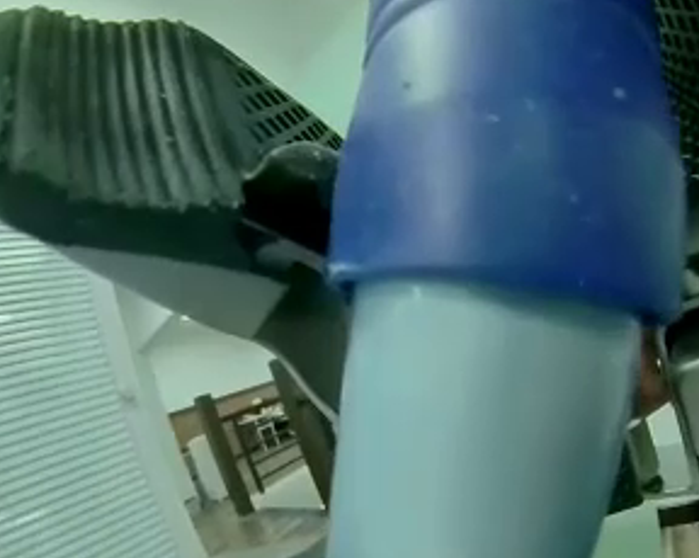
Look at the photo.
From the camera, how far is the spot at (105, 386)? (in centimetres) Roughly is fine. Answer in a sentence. The spot at (105, 386) sits 78 centimetres from the camera.
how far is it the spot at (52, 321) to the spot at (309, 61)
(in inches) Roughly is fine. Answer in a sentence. The direct distance between the spot at (52, 321) and the spot at (309, 61) works out to 62 inches.
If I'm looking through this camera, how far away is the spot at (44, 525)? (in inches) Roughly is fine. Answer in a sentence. From the viewpoint of this photo, the spot at (44, 525) is 21 inches away.
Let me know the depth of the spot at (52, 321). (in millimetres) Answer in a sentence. From the lens, the spot at (52, 321) is about 748 millimetres away.
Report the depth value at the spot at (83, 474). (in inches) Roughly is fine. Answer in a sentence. The spot at (83, 474) is at a depth of 25 inches.
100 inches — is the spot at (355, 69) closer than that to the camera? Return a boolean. true
